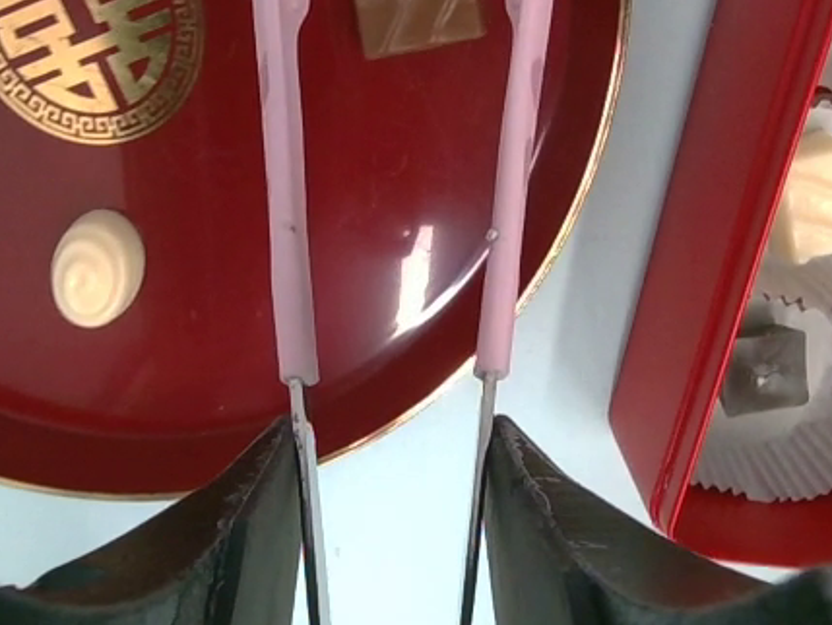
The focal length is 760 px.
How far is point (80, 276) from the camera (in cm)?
23.6
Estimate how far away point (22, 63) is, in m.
0.223
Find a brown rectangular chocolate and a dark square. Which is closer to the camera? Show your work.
Brown rectangular chocolate: pixel (419, 12), depth ~ 20.3 cm
Dark square: pixel (768, 377), depth ~ 24.5 cm
Compare the depths: 20.3 < 24.5
Closer: brown rectangular chocolate
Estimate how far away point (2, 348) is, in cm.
26.4
